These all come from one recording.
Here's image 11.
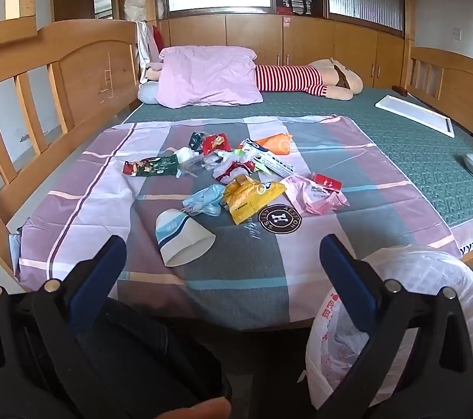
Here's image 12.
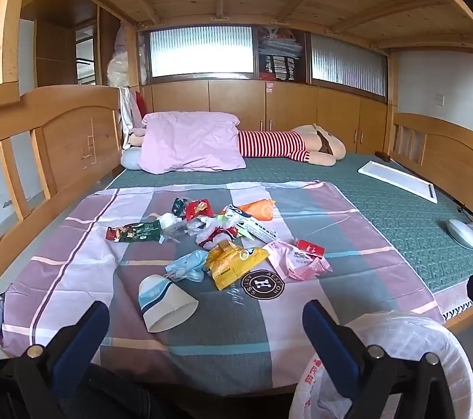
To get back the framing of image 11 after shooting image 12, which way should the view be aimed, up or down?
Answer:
Down.
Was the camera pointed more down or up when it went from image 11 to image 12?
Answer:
Up.
